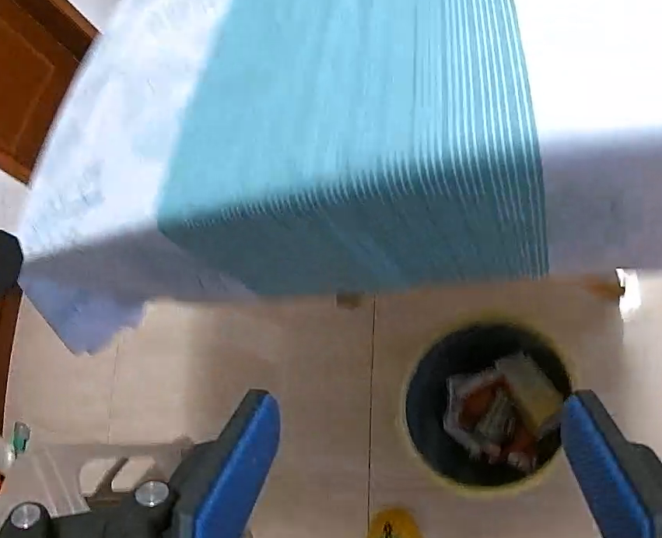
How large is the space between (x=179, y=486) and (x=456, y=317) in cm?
79.7

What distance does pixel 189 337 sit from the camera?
1119mm

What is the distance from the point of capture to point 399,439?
81.1 cm

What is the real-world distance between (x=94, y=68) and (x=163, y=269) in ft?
0.94

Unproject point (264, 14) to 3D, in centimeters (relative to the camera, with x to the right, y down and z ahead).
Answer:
(-5.7, -19.0, 32.2)

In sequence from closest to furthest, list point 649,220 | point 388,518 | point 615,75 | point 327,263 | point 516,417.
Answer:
point 615,75 → point 649,220 → point 327,263 → point 516,417 → point 388,518

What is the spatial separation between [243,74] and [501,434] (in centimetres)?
58.7

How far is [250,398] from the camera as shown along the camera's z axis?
0.358ft

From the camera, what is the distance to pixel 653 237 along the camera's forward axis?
0.731ft

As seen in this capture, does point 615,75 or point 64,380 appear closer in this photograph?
point 615,75

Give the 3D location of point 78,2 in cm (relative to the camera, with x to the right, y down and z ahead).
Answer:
(-136.5, -132.5, 192.2)

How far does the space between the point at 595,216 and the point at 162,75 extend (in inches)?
13.27

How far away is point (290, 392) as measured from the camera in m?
0.94

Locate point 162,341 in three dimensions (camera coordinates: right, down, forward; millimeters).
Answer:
(-437, 181, 1160)

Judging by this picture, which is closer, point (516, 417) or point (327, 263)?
point (327, 263)

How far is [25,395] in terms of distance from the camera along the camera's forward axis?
1.43 metres

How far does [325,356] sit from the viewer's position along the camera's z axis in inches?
36.80

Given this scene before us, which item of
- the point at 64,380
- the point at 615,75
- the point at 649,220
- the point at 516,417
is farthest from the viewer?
the point at 64,380

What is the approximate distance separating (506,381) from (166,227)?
53.1 cm

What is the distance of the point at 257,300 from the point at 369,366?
1.793ft

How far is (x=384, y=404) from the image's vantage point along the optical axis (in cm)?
84.5

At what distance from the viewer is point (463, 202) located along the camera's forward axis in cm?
22.3

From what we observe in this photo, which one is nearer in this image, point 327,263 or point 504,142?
point 504,142
